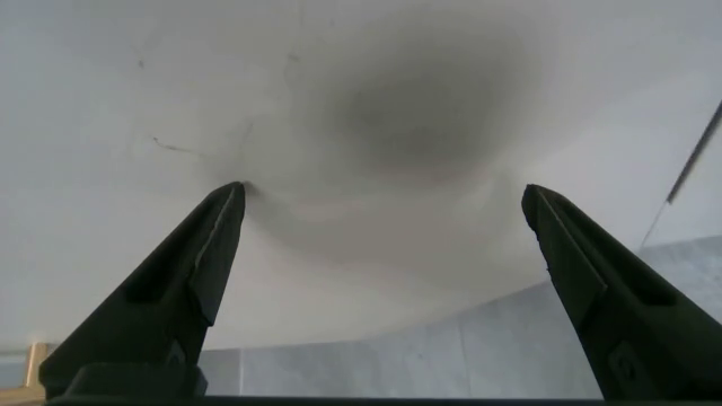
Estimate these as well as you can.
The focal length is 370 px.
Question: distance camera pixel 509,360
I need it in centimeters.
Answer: Looks like 59.4 cm.

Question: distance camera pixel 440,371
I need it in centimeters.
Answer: Looks like 64.6 cm.

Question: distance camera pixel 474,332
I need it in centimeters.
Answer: Looks like 63.8 cm.

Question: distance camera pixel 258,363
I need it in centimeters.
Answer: Looks like 83.6 cm.

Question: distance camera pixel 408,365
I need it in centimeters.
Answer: Looks like 67.8 cm.

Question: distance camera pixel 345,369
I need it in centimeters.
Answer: Looks like 74.2 cm.

